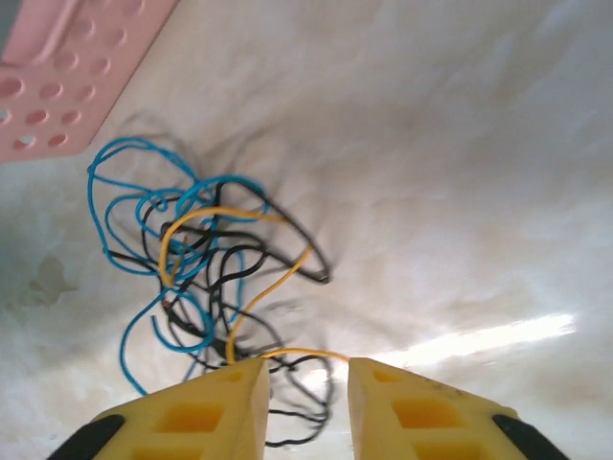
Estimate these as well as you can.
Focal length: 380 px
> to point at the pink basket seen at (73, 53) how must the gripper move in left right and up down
left 8.7cm, up 7.3cm
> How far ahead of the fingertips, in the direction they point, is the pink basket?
about 8.6cm
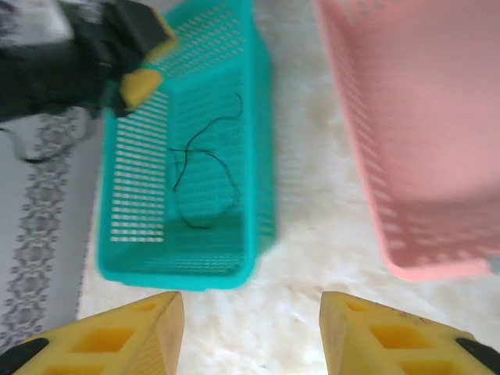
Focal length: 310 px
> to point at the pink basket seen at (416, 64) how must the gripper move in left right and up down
right 17.6cm, up 5.3cm
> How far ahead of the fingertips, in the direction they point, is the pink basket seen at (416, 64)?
about 27.8cm
